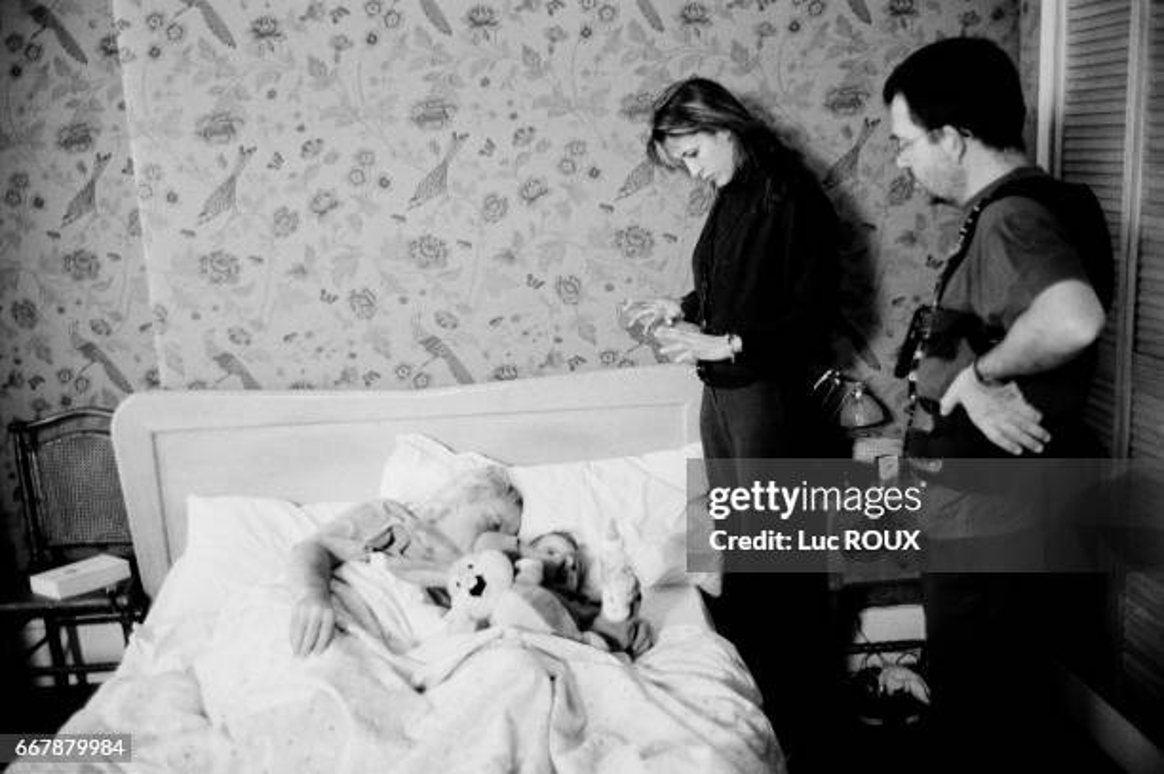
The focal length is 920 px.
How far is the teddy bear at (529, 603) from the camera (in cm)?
172.7
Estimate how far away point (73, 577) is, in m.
2.379
